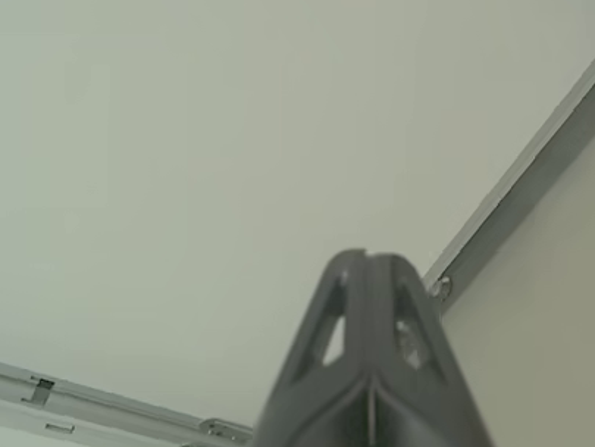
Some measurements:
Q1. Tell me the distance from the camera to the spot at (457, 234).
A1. Roughly 94.2 centimeters

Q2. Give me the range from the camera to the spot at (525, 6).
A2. Roughly 75.4 centimeters

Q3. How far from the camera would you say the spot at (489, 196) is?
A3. Roughly 90.6 centimeters

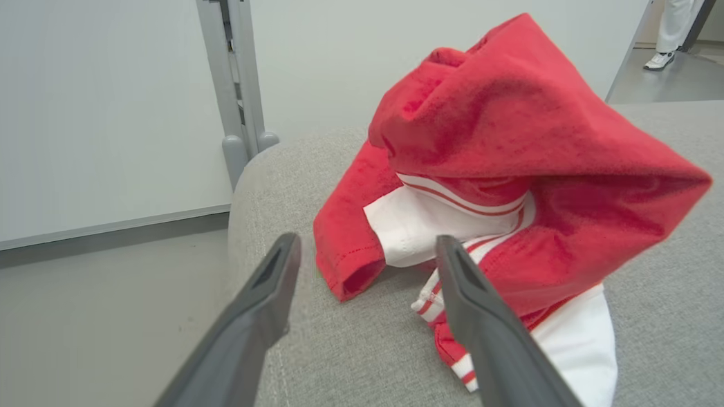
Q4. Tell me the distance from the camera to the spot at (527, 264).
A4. Roughly 15.8 centimeters

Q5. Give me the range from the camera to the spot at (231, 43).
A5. Roughly 58.9 centimeters

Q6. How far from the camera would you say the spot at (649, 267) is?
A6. Roughly 23.8 centimeters

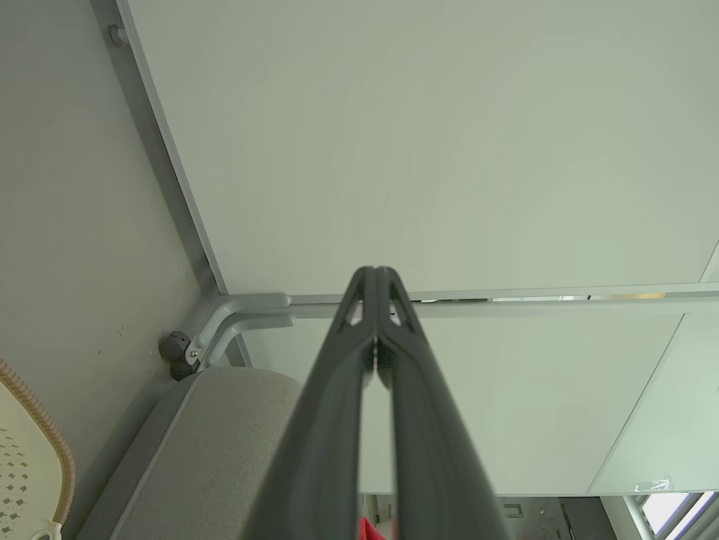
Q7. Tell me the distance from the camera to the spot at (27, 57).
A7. Roughly 49.5 centimeters

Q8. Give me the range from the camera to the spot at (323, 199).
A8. Roughly 77.0 centimeters

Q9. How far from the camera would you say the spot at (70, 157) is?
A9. Roughly 57.6 centimeters

